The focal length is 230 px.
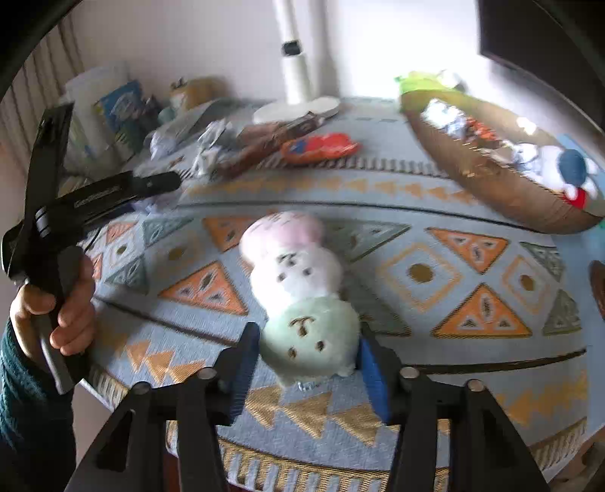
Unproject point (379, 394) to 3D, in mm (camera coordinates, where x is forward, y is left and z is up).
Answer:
(71, -27, -45)

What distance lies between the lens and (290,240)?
0.131m

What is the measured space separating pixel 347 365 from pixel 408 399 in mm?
40

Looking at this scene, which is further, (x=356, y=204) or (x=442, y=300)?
(x=356, y=204)

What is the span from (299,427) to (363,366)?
4.6 cm

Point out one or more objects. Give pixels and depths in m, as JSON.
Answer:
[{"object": "three-ball plush toy", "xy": [299, 295], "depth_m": 0.111}]

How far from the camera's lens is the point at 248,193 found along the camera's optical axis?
0.216 metres

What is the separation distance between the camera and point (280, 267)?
0.378 ft

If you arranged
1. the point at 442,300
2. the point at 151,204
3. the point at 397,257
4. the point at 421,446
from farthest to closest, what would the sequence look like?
1. the point at 151,204
2. the point at 397,257
3. the point at 442,300
4. the point at 421,446

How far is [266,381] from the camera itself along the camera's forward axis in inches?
4.49

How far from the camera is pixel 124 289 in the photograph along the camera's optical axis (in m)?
0.169

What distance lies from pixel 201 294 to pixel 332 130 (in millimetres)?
272

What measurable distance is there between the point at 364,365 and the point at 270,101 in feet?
1.746

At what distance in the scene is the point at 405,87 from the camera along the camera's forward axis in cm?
27.6

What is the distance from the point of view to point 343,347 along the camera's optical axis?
97 millimetres

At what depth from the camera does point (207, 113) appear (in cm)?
38.2

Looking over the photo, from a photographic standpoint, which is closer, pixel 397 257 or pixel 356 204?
pixel 397 257

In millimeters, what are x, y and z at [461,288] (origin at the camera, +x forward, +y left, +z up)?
(127, -103, -14)
